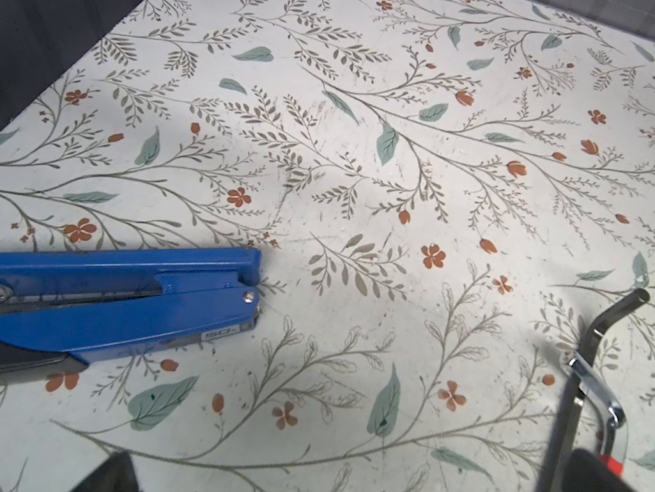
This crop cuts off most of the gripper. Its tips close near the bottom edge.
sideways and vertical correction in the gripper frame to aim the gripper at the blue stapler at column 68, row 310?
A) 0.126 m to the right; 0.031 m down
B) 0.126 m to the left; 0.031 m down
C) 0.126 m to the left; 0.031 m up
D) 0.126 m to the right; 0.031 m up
B) 0.126 m to the left; 0.031 m down
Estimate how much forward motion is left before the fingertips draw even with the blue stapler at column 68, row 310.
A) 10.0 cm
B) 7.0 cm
A) 10.0 cm
